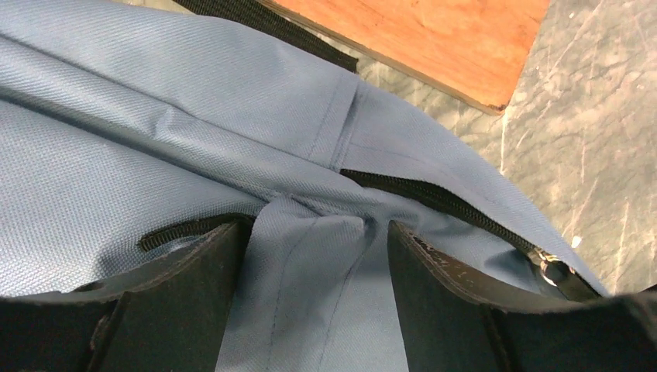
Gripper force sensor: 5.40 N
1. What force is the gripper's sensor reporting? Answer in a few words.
5.40 N
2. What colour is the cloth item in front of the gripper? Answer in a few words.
Greyish blue
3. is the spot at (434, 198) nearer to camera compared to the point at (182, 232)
nope
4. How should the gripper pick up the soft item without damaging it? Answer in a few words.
Pinch a fold and lift gently
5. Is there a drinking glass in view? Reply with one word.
No
